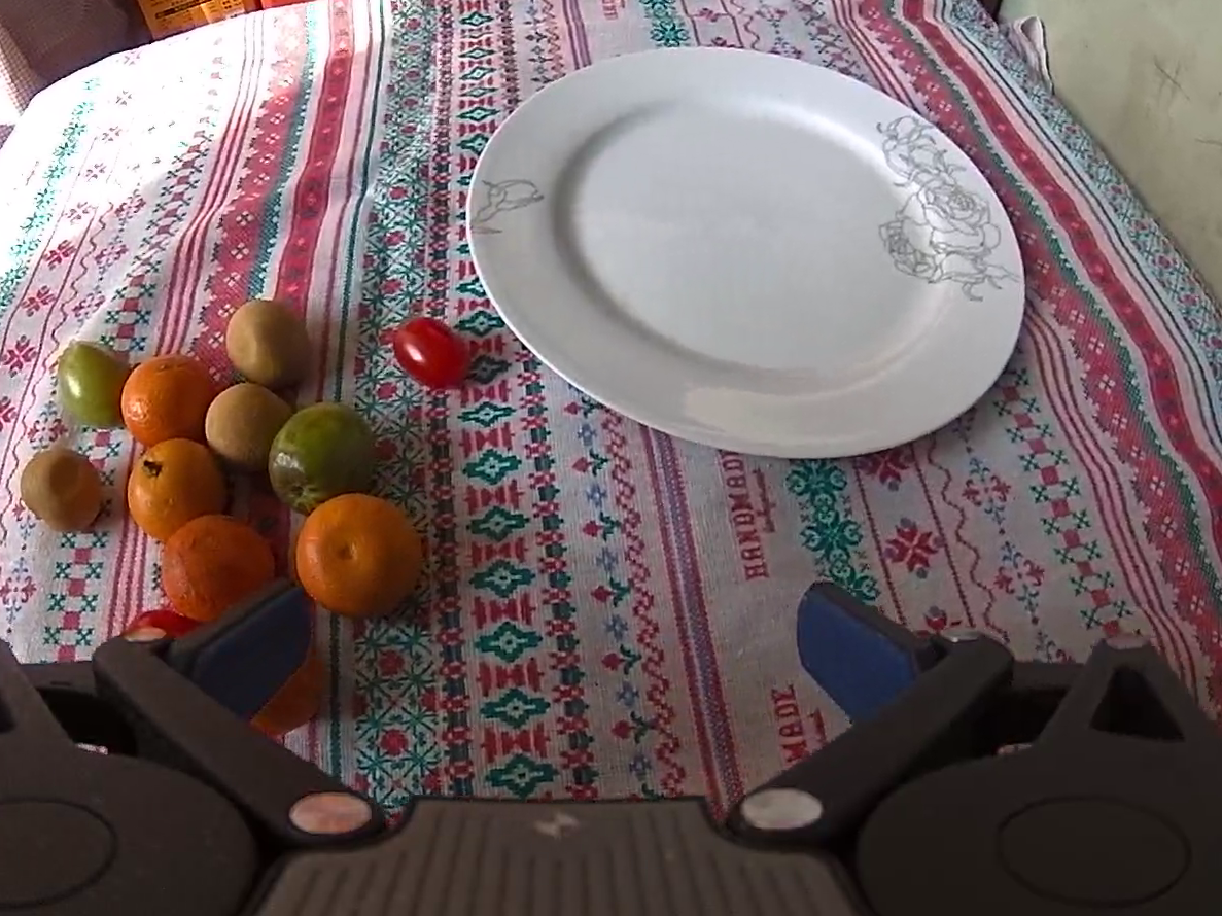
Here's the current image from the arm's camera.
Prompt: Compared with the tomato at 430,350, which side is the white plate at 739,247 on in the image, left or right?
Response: right

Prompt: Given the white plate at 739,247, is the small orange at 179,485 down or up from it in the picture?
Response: down

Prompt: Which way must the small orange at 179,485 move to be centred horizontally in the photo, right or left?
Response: right

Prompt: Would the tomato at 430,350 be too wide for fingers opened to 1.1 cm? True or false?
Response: true

